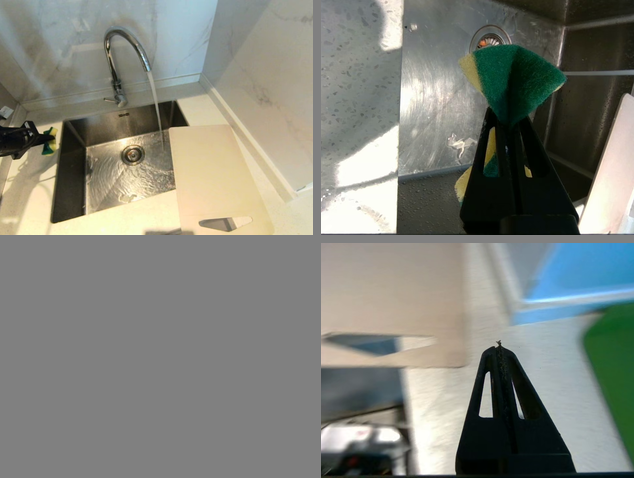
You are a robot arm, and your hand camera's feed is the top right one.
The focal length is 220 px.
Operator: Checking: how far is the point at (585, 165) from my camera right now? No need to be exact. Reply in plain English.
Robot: The point at (585, 165) has a depth from the camera of 549 mm.
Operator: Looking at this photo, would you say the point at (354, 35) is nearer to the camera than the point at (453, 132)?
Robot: Yes.
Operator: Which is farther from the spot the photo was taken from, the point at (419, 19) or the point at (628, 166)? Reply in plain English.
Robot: Comparing the point at (628, 166) and the point at (419, 19), the more distant object is the point at (628, 166).
